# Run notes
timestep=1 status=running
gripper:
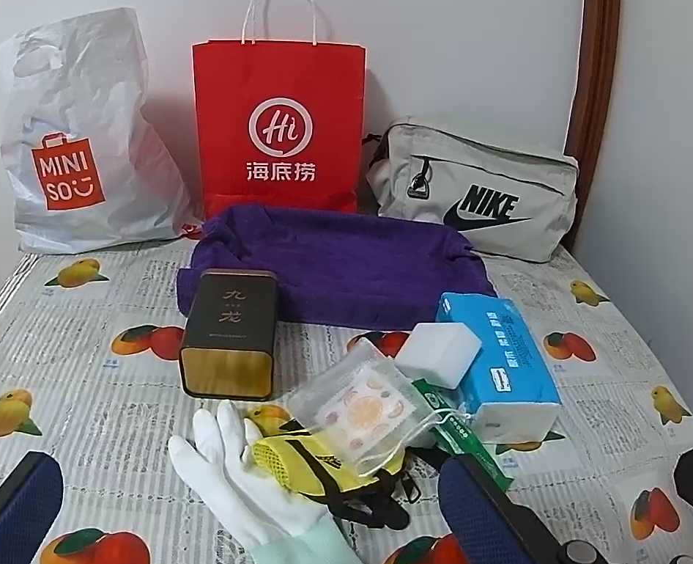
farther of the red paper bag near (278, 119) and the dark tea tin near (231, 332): the red paper bag
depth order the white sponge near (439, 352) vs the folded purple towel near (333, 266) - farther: the folded purple towel
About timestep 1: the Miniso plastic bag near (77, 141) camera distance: 45 centimetres
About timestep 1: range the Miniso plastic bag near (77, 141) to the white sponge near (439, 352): 46 centimetres
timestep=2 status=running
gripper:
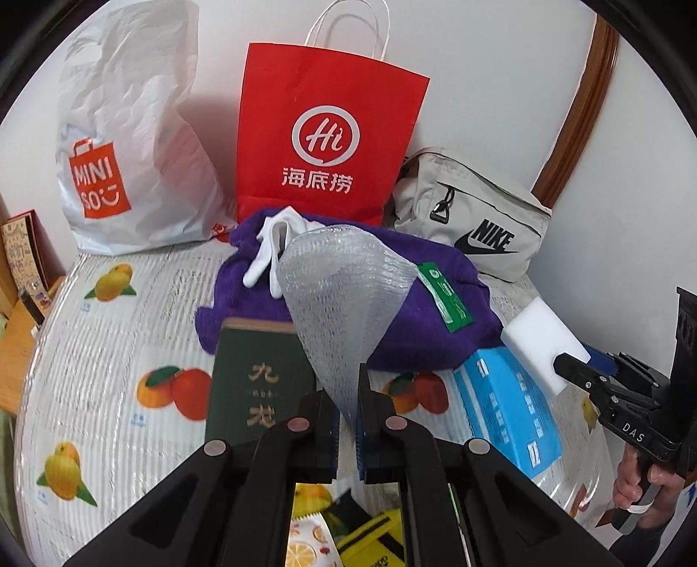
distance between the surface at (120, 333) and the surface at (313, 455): 28 centimetres
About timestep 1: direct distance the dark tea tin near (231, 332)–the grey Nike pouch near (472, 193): 44 centimetres
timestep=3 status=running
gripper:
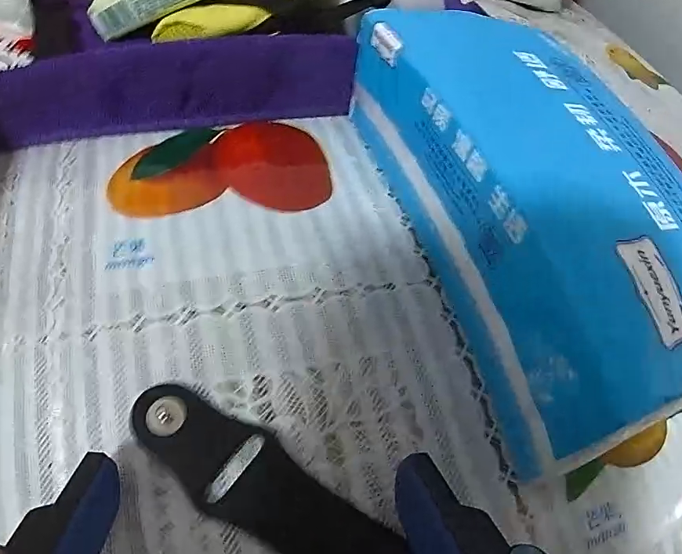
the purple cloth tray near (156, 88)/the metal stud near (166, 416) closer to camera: the metal stud
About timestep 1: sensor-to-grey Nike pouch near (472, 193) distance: 65 centimetres
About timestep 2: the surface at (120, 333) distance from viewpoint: 22 centimetres
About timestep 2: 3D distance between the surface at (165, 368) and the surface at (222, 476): 22 centimetres
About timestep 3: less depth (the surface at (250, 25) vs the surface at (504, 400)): the surface at (504, 400)
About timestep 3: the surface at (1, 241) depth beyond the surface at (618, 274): 5 centimetres
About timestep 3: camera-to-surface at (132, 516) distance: 10 centimetres
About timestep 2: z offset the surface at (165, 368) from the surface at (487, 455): 16 centimetres
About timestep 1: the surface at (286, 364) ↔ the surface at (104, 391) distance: 18 centimetres
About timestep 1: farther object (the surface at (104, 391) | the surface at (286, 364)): the surface at (286, 364)
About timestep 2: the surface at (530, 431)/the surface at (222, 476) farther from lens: the surface at (530, 431)
